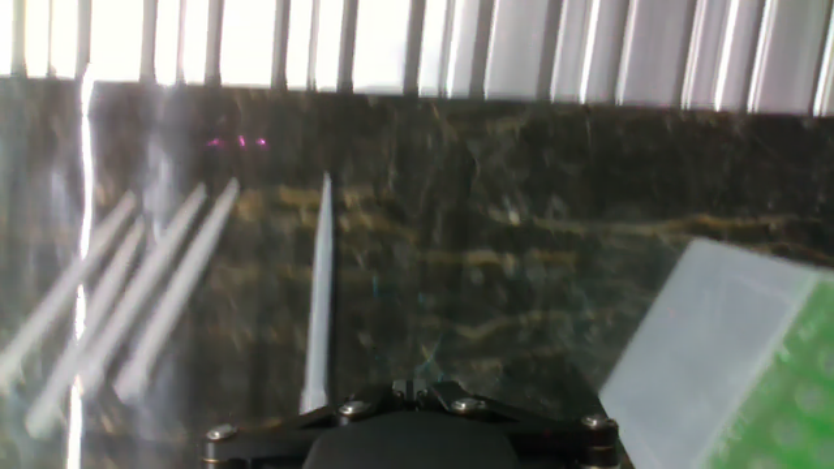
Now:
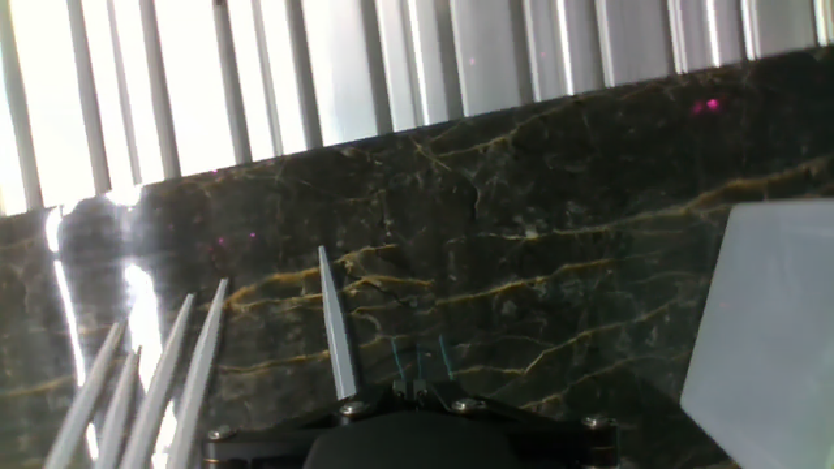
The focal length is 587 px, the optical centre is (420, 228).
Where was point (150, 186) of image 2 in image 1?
[190, 86]
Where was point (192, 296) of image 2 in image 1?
[204, 186]
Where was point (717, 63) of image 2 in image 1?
[718, 105]
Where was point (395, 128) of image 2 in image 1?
[419, 87]
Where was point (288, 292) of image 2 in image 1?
[289, 208]
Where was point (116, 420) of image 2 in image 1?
[112, 284]
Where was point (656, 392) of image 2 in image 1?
[581, 381]
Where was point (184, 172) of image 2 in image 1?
[223, 81]
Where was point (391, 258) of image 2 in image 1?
[386, 205]
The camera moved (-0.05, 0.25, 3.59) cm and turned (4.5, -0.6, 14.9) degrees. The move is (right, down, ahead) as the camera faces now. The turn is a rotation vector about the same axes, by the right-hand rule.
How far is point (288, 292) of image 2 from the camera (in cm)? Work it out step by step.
Match in image 1: (289, 208)
Lens distortion: small
Corrected for the turn = (289, 208) rotated by (-4.5, 0.6, -14.9) degrees = (300, 287)
Disparity in x = 300 − 288 = 12 px
Pixels from centre = 300 − 420 = -120 px
Depth = (focal length × move right − pixels from centre × move ahead) ÷ disparity = (587 × (-0.05) − (-120) × 3.59) ÷ 12 = (-29.35 − (-430.8)) ÷ 12 = 401.45 ÷ 12 = 33.5 cm
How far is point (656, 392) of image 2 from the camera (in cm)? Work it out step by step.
Match in image 1: (581, 381)
Lens distortion: small
Corrected for the turn = (581, 381) rotated by (-4.5, 0.6, -14.9) degrees = (632, 382)
Disparity in x = 632 − 656 = -24 px
Pixels from centre = 632 − 420 = 212 px
Depth = (focal length × move right − pixels from centre × move ahead) ÷ disparity = (587 × (-0.05) − 212 × 3.59) ÷ (-24) = (-29.35 − 761.08) ÷ (-24) = -790.43 ÷ (-24) = 32.9 cm
